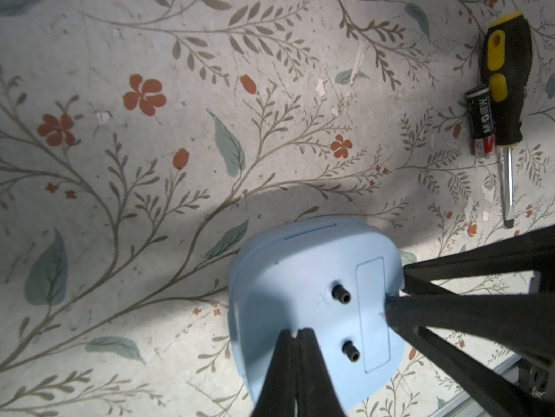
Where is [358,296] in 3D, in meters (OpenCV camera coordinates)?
(0.038, 0.039, 0.106)

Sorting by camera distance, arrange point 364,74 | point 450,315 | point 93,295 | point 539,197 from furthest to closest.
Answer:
1. point 539,197
2. point 364,74
3. point 93,295
4. point 450,315

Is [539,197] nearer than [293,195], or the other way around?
[293,195]

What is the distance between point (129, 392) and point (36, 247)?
7.8 centimetres

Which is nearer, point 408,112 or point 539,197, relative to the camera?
point 408,112

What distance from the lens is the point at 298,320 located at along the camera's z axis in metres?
0.10

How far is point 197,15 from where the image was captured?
0.359ft

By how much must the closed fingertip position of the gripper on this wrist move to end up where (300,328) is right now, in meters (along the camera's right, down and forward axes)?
(0.003, -0.003, 0.004)

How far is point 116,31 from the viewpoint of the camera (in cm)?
10.2

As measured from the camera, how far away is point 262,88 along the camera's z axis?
0.12 meters

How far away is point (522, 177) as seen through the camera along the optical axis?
196 mm

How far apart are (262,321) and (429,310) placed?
70 mm

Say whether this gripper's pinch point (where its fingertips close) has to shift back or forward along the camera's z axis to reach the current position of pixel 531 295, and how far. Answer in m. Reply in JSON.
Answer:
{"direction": "back", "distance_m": 0.026}

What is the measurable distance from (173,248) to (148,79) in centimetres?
7.3

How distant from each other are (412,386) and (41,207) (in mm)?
264

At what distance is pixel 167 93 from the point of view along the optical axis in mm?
110

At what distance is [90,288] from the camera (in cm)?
11.1

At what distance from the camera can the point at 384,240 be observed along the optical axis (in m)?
0.11

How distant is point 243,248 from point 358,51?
12.5cm

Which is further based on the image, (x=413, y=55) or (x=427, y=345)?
(x=413, y=55)

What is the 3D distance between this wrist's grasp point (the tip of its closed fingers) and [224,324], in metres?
0.05

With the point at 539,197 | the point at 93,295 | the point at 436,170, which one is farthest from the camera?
the point at 539,197

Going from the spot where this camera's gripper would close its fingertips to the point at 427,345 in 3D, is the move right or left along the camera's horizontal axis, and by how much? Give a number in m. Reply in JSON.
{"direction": "right", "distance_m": 0.061}

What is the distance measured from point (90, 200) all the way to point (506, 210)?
0.29 meters

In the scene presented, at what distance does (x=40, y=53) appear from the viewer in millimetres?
97

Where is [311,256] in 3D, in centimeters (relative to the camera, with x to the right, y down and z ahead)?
(1.5, 1.9, 9.8)

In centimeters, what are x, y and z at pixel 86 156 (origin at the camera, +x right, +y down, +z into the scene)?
(-8.1, -2.0, 10.5)
